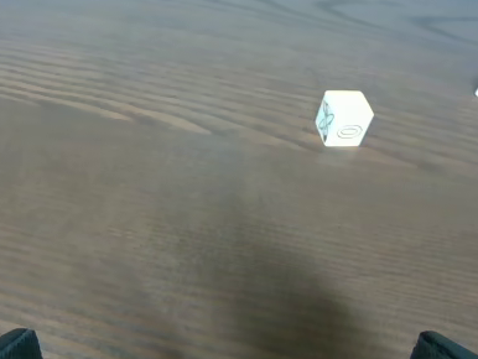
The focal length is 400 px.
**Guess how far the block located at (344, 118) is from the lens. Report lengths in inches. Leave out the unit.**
11.5

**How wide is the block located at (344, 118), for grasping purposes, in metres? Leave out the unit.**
0.042

